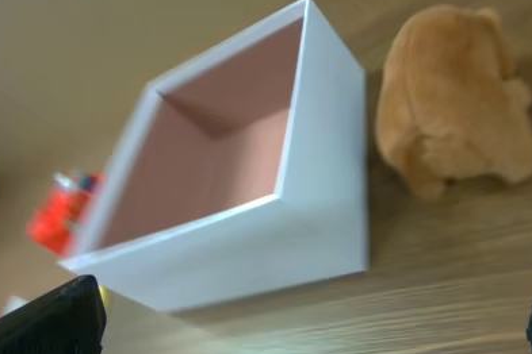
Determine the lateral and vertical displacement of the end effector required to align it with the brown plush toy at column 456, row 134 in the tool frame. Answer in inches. It's 2.6 inches to the right and 0.8 inches down in the gripper's frame.
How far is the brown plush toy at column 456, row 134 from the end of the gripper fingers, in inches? 5.9 inches from the fingertips.
